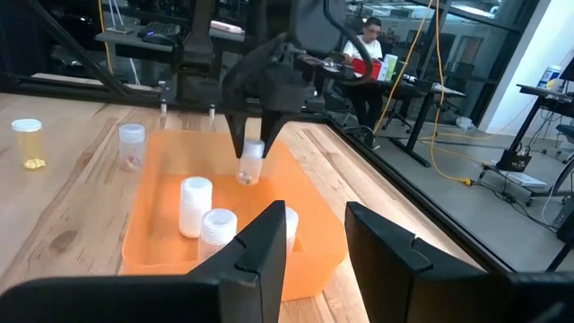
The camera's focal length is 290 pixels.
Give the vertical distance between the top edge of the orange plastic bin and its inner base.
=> 6.4 cm
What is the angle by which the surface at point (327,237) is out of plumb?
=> 7 deg
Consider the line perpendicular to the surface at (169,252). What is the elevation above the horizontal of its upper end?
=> 88 deg
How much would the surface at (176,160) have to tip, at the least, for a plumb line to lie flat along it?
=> 3 deg
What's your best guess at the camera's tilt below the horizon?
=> 25 deg
